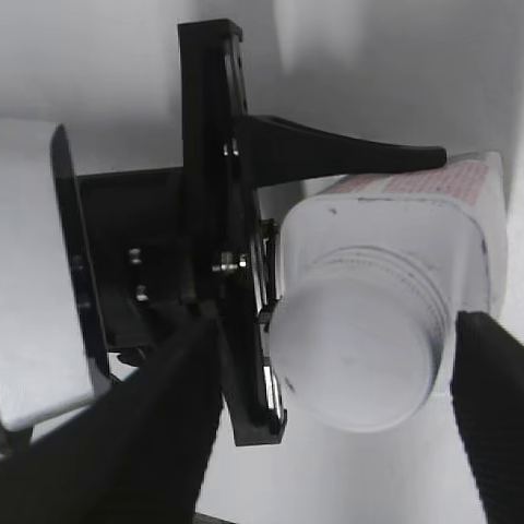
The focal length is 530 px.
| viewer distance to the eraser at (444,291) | no eraser in view |
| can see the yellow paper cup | 0 |
